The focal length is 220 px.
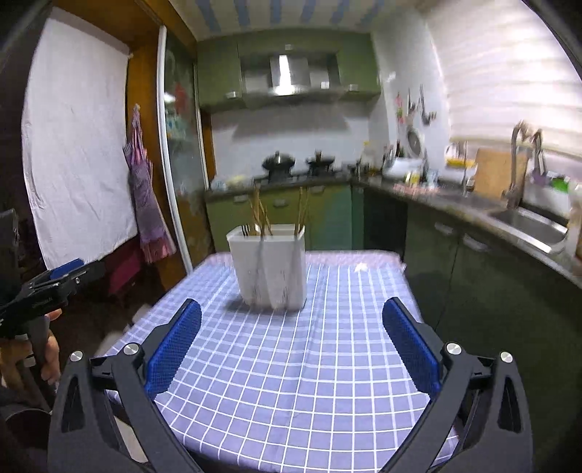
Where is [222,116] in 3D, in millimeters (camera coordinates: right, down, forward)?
(-723, -1331, 2071)

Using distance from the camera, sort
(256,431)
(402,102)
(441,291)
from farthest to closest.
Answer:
(402,102), (441,291), (256,431)

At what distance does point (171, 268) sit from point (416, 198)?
5.251 feet

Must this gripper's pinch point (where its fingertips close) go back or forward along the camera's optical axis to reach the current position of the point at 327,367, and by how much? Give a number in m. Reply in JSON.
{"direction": "forward", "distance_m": 0.160}

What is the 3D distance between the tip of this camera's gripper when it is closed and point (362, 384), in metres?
0.23

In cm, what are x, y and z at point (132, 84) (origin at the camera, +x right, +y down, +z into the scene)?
(-109.3, -108.0, 97.8)

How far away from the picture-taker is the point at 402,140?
1737 millimetres

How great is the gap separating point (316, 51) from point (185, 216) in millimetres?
1910

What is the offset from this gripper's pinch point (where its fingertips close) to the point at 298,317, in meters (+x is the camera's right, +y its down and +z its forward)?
(0.016, 0.110, 0.279)

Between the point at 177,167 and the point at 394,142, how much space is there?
1.91m

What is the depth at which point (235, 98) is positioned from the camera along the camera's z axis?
1.71 metres

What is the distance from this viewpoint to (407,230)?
3.505ft

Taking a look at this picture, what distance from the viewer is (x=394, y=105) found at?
169.8cm

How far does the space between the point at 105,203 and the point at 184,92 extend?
114.5cm

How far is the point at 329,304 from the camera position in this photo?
1.425 feet

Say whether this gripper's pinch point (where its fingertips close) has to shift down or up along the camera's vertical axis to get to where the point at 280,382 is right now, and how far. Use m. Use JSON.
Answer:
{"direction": "down", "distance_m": 0.166}

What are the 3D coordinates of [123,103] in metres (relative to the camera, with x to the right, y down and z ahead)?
(-1.130, -0.931, 0.997)

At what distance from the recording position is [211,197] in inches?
72.29

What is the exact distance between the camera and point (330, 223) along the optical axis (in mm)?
1997

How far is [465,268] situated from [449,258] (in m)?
0.11

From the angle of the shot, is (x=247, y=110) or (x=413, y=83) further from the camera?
(x=247, y=110)

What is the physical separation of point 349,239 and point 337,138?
111.8 centimetres

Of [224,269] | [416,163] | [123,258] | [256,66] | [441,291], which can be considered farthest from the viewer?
[256,66]

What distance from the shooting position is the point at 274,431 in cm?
19.7

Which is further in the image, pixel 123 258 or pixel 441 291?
pixel 123 258

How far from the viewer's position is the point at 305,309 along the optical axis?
428 millimetres

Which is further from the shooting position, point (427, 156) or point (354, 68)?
point (354, 68)
